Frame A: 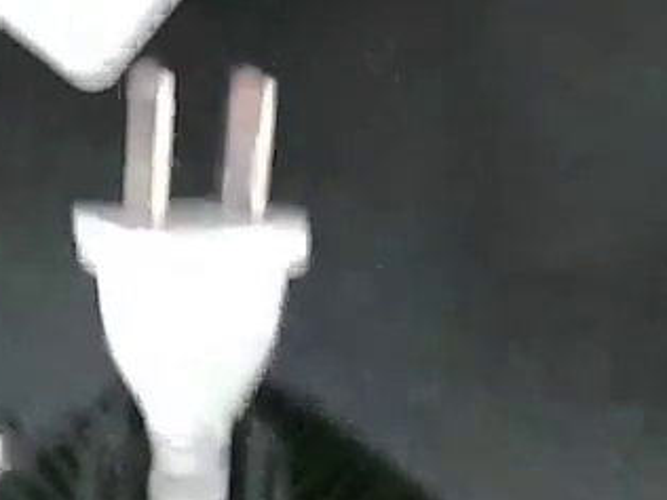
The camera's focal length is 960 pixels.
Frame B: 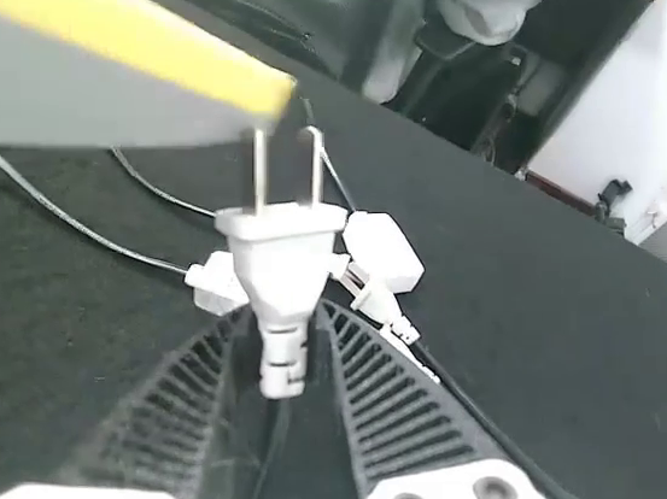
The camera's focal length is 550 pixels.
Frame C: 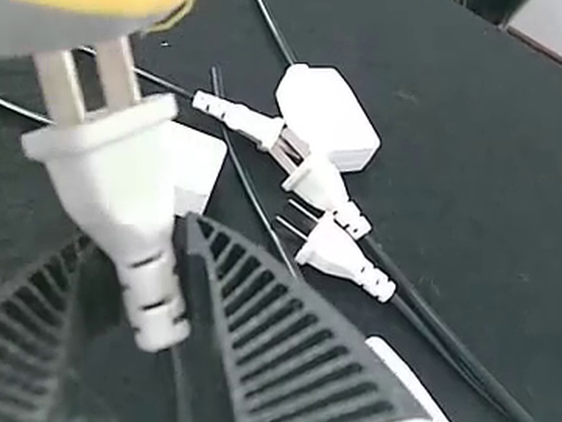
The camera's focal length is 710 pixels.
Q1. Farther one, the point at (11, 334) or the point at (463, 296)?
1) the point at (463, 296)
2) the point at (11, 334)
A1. 1)

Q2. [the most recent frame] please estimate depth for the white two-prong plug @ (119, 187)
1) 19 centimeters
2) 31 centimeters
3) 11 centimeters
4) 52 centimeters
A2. 3)

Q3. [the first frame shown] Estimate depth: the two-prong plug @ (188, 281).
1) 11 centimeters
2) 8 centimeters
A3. 1)

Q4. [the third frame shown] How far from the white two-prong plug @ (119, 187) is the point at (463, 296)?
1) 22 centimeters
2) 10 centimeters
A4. 1)

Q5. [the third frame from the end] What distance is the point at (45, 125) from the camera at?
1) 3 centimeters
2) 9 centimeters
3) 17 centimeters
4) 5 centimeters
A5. 3)

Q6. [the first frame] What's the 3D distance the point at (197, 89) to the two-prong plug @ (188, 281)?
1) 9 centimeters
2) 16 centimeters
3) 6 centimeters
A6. 3)

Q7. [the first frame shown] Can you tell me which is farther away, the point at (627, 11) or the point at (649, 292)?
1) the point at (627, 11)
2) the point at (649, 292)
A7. 2)

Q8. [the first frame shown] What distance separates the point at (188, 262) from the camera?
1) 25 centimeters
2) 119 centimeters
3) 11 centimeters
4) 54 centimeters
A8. 3)

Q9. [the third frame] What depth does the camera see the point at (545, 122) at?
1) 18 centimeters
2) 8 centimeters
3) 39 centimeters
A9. 3)

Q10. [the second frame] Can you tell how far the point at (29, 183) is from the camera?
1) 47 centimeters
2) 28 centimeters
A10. 2)

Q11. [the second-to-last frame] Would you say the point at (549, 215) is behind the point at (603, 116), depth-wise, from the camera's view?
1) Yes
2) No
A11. 2)

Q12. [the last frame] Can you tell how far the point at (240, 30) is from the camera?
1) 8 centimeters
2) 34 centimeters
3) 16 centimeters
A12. 2)

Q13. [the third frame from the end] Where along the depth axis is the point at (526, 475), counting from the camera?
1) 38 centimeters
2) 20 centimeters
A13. 2)

